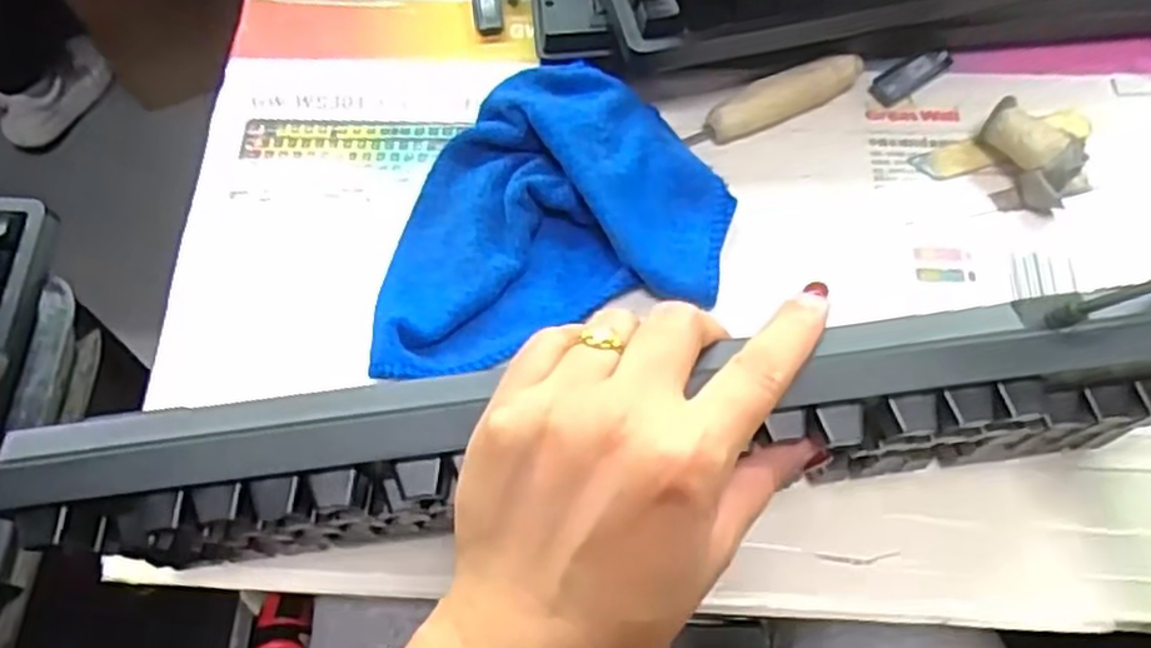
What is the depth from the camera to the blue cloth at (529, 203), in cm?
45.2
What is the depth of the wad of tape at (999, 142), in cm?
46.0
